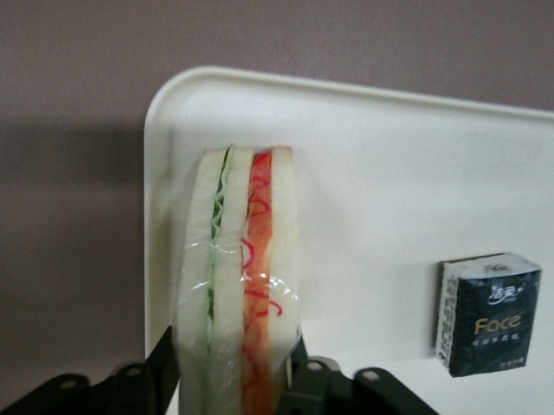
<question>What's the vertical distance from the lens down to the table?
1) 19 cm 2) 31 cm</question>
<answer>1</answer>
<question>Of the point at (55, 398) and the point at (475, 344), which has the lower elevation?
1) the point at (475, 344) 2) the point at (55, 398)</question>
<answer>1</answer>
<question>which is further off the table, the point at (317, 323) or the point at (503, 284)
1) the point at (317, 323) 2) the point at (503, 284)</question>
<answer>2</answer>
